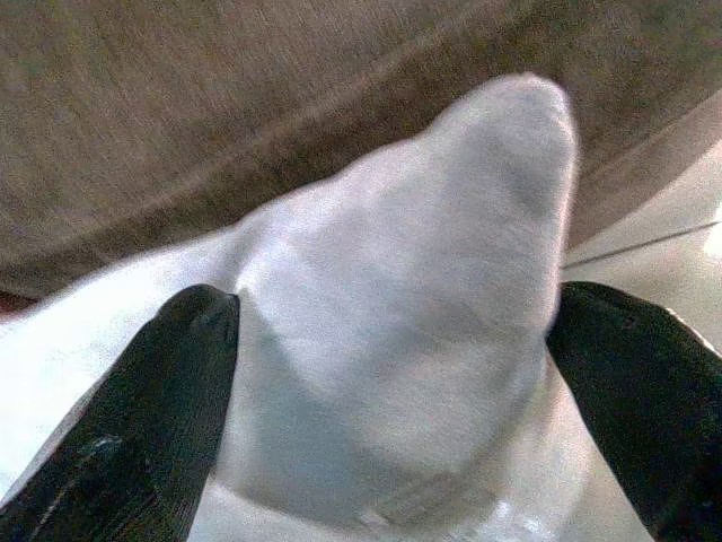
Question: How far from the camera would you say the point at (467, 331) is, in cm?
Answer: 8.2 centimetres

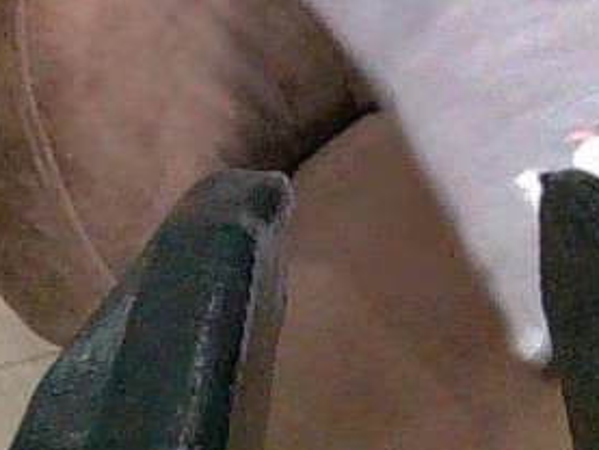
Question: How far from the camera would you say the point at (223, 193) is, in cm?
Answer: 8.7 centimetres

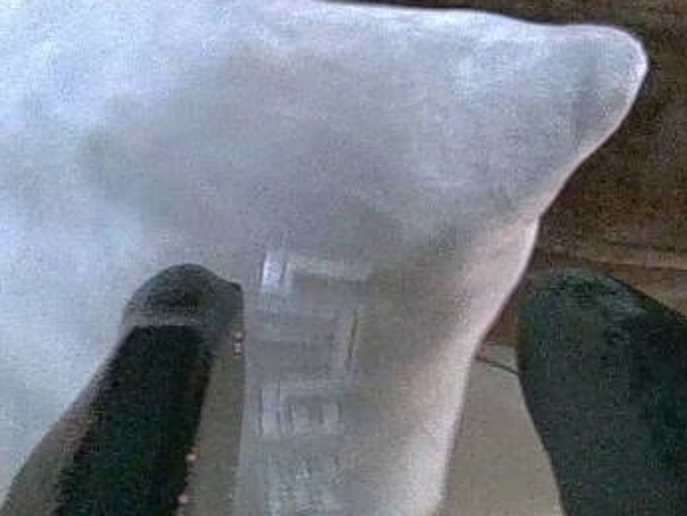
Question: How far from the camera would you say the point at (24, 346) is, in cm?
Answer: 22.4 centimetres

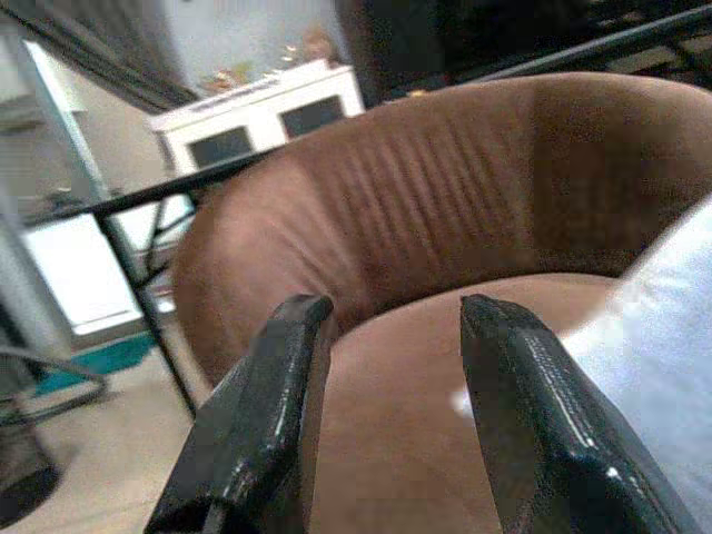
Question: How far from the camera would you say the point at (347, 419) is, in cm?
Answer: 52.4 centimetres

